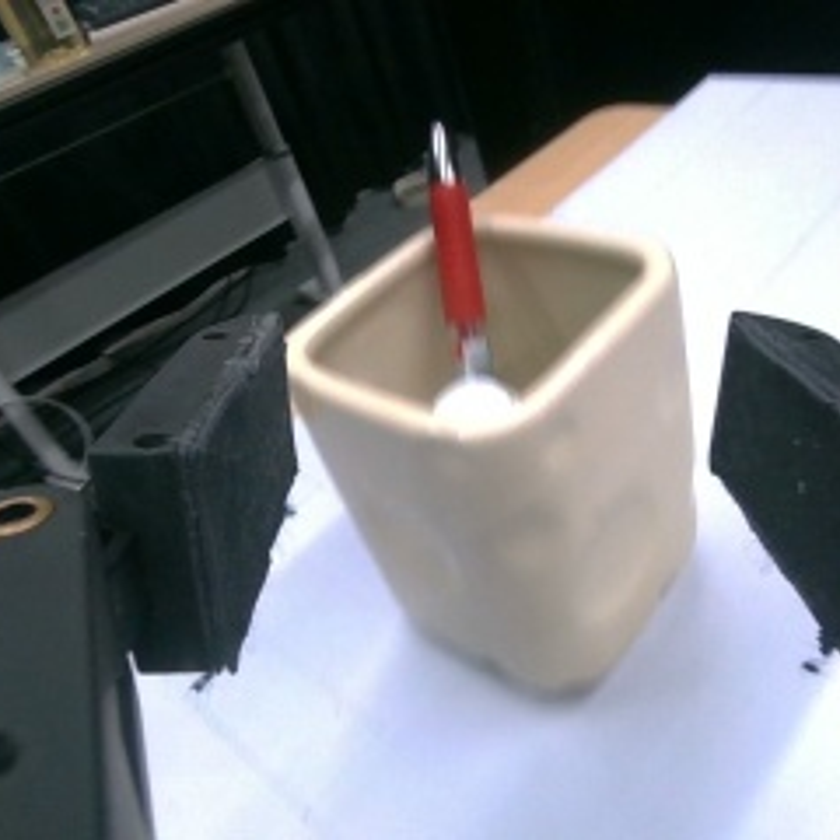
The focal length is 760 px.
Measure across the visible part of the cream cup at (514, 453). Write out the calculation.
Real size ≈ 9.9 cm
Edges: (364, 542), (684, 354)
Size in the image = √((684 − 364)² + (542 − 354)²) = 371 px
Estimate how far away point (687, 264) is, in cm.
37.7
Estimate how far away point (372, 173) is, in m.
2.33
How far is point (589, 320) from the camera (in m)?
0.21
